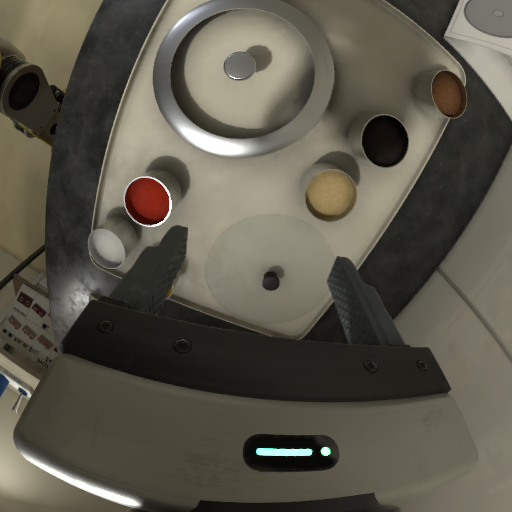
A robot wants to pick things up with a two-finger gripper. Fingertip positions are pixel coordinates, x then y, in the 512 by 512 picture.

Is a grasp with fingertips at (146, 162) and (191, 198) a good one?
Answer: Yes

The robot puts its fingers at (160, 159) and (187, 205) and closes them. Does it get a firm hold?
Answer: Yes

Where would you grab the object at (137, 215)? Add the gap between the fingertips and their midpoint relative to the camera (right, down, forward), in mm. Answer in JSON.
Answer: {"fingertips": [[139, 167], [176, 219]], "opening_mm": 81, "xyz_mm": [-120, -77, 292]}

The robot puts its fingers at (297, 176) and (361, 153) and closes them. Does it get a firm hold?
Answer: No

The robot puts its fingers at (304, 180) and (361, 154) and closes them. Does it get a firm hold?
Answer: No

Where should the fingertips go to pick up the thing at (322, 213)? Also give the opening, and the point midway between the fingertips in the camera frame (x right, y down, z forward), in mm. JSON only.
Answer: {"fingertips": [[299, 211], [349, 165]], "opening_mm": 81, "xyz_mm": [80, -80, 286]}

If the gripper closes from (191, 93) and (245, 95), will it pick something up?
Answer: No

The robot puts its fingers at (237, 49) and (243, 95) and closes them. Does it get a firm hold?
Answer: Yes

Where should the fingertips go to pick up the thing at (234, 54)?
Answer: [[218, 80], [265, 64]]

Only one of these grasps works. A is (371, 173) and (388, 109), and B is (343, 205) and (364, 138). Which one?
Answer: A

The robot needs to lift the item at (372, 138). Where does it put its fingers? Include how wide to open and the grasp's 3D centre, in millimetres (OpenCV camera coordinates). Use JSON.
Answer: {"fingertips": [[368, 172], [376, 105]], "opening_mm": 82, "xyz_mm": [136, -135, 253]}

